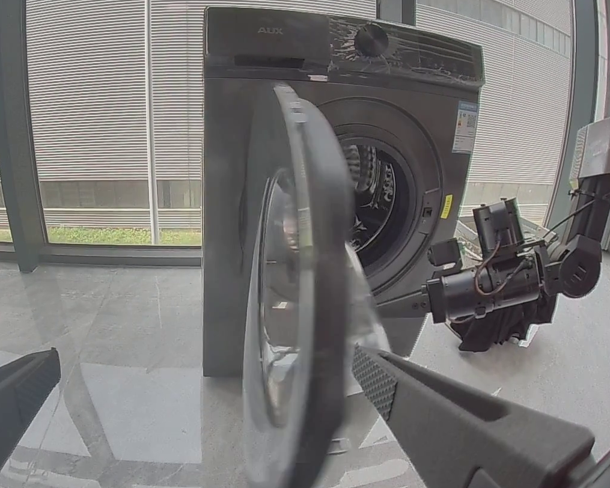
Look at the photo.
The camera's distance to point (226,423) comes out to 66.5 cm.
Between point (116,250) and point (5,287), the more distant from the lens is point (116,250).
In the real scene, point (45,195) and point (226,423) are separated by 111.1 cm, point to point.
Point (148,32) lies at roughly 84.5 cm from the camera.
From where the picture was taken, point (45,195) is about 96.6 cm away.
Out of point (106,336) and point (241,154), the one further from the camera is point (106,336).
